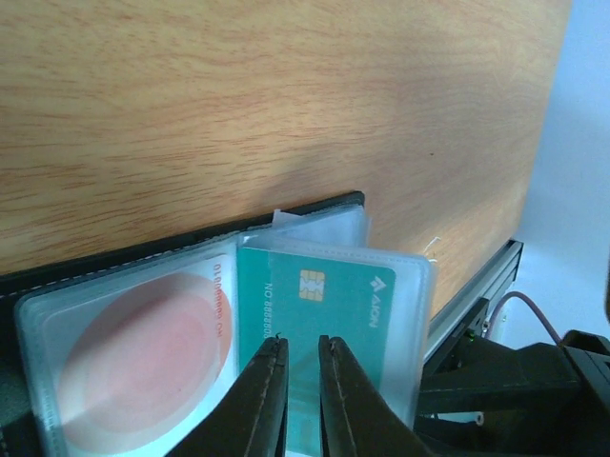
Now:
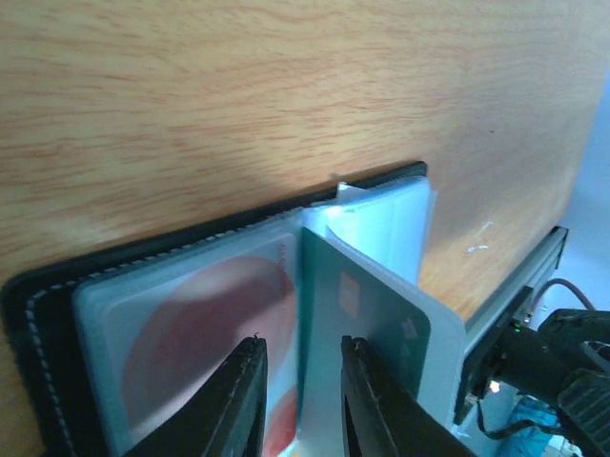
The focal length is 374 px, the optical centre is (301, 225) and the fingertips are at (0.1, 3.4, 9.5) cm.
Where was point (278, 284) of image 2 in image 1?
[215, 300]
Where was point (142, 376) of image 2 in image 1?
[80, 381]
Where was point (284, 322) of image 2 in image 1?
[220, 336]
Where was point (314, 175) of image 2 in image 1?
[249, 197]
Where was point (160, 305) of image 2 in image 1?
[99, 315]
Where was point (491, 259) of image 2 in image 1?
[442, 272]
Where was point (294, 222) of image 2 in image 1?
[230, 244]
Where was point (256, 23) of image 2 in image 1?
[188, 67]
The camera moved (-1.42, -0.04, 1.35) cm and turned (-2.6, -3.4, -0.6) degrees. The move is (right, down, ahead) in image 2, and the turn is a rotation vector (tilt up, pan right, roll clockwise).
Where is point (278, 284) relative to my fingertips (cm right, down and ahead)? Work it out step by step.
Match in image 1: (215, 300)
Lens distortion: small
Corrected for the turn = (215, 300) rotated by (2.6, 3.4, 0.6) degrees = (238, 281)
Disparity in x = 238 - 278 = -40 px
Pixels from centre = 238 - 301 = -63 px
Depth = (focal length * move right - pixels from centre * move ahead) / disparity = (374 * (-1.42) - (-63) * 1.35) / (-40) = (-531.08 - (-85.05)) / (-40) = -446.03 / (-40) = 11.2 cm
Right of the camera = (x - centre x) * depth / focal length = (278 - 301) * 11.2 / 374 = -0.7 cm
Down from the camera = (y - centre y) * depth / focal length = (284 - 225) * 11.2 / 374 = 1.8 cm
From the fingertips = (right, down, depth) - fingertips = (-0.7, 1.8, 11.2) - (0.1, 3.4, 9.5) = (-0.8, -1.6, 1.7) cm
Would closing now pinch that exact spot? no
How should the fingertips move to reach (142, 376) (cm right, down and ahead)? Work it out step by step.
Match in image 1: (80, 381)
Lens distortion: small
Corrected for the turn = (80, 381) rotated by (2.6, 3.4, 0.6) degrees = (111, 355)
Disparity in x = 111 - 142 = -31 px
Pixels from centre = 111 - 301 = -190 px
Depth = (focal length * move right - pixels from centre * move ahead) / disparity = (374 * (-1.42) - (-190) * 1.35) / (-31) = (-531.08 - (-256.5)) / (-31) = -274.58 / (-31) = 8.9 cm
Right of the camera = (x - centre x) * depth / focal length = (142 - 301) * 8.9 / 374 = -3.8 cm
Down from the camera = (y - centre y) * depth / focal length = (376 - 225) * 8.9 / 374 = 3.6 cm
From the fingertips = (right, down, depth) - fingertips = (-3.8, 3.6, 8.9) - (0.1, 3.4, 9.5) = (-3.9, 0.2, -0.6) cm
Would closing now pinch that exact spot? maybe
